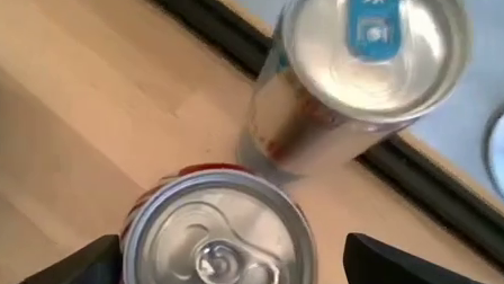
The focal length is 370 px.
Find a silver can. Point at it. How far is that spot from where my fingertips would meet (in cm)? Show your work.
Where the fingertips would meet: pixel (237, 256), depth ≈ 10.9 cm
Silver can: pixel (217, 243), depth ≈ 10.6 cm
Forward = object depth - fingertip depth = 10.6 - 10.9 = -0.3 cm
Right of the fingertips ≈ -0.6 cm
Down from the fingertips ≈ -0.4 cm
Distance = √(forward² + right² + down²) = √((-0.3)² + (-0.6)² + (-0.4)²) = 0.8 cm
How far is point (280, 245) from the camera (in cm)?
10.8
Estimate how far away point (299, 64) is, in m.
0.100
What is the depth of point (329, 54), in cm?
10.0
